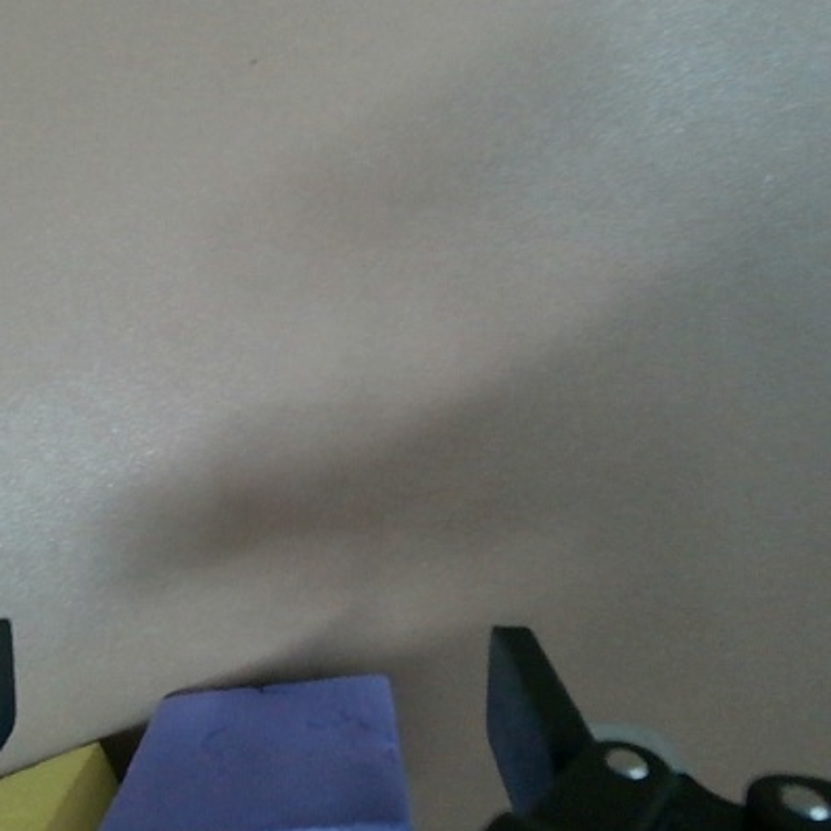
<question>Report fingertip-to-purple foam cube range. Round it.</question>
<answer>1 inch</answer>
